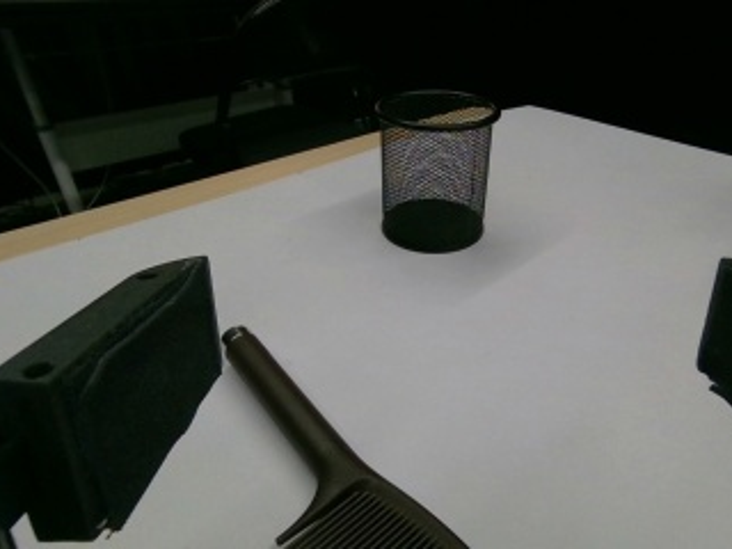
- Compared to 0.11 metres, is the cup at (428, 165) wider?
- No.
